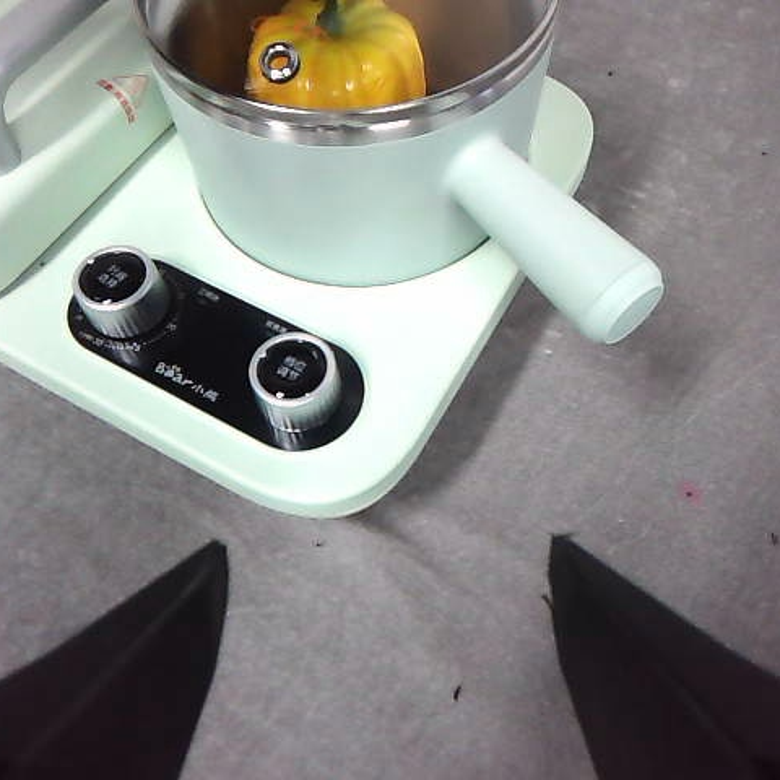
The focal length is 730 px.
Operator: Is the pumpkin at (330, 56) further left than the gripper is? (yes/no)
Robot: yes
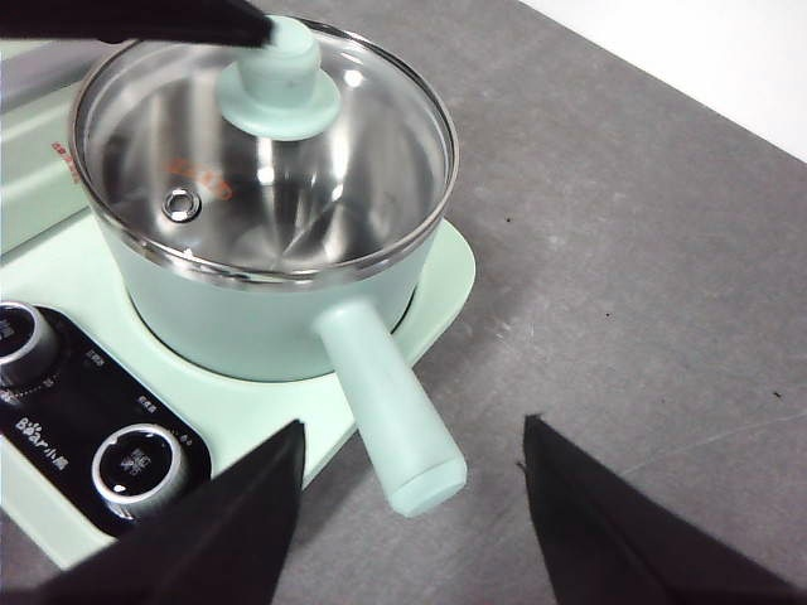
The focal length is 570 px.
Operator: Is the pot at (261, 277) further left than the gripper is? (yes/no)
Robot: yes
